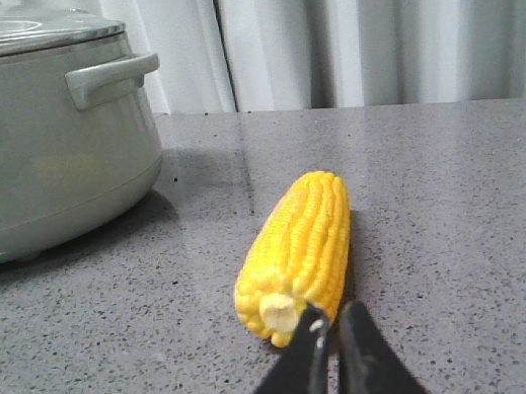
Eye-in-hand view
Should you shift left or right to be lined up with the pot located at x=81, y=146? left
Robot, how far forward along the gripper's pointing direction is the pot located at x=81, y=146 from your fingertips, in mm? approximately 232 millimetres
